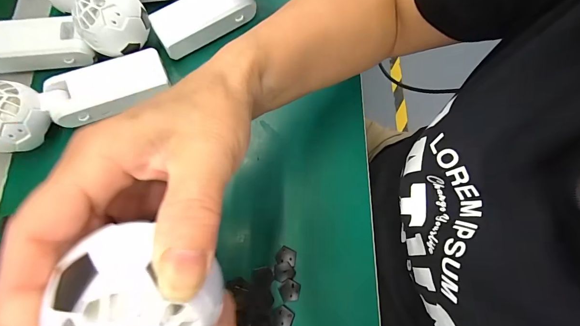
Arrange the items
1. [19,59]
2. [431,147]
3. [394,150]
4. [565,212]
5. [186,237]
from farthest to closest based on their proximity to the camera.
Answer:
[394,150]
[19,59]
[431,147]
[565,212]
[186,237]

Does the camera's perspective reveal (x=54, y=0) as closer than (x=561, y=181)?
No

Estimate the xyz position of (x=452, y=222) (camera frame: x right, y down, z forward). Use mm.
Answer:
(103, 38, 196)

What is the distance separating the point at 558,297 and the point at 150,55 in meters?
0.349

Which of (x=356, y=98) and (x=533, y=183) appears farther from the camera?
(x=356, y=98)

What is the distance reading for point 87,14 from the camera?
0.884ft

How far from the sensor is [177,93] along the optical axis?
0.142 metres

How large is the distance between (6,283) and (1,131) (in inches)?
8.84

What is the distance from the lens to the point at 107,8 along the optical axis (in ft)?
0.887

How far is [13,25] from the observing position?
1.005ft

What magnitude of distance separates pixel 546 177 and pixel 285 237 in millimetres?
198

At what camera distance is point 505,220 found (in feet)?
0.568

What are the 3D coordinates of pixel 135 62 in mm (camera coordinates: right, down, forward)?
(-150, -97, 300)

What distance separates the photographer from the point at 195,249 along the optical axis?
0.106 meters

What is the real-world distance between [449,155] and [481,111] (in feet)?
0.105

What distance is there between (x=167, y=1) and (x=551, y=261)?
40.0 cm

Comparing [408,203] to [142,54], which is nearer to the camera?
[408,203]

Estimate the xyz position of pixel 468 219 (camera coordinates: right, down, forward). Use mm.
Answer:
(112, 36, 194)

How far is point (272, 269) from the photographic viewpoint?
276mm

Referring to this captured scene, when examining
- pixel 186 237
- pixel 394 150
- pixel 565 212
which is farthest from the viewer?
pixel 394 150

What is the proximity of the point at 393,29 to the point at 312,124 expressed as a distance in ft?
0.361

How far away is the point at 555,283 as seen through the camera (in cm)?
14.4

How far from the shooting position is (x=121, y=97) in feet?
0.942
